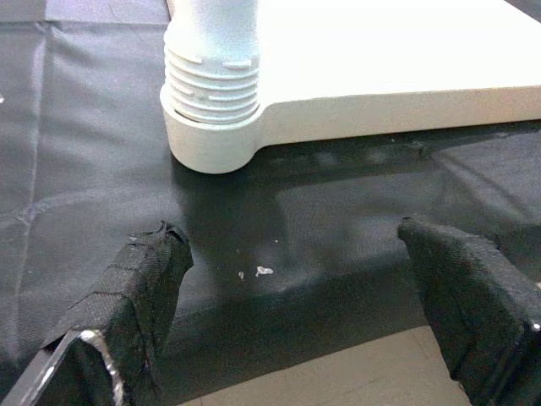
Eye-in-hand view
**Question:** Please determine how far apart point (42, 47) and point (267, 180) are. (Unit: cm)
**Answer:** 20.5 centimetres

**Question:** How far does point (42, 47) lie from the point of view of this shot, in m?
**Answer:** 0.261 metres

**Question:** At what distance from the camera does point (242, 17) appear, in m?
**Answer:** 0.146 metres

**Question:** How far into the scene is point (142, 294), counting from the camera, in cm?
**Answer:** 7.2 centimetres

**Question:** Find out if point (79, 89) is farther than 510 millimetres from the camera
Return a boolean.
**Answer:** false

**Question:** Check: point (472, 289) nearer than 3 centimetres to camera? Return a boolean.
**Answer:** false

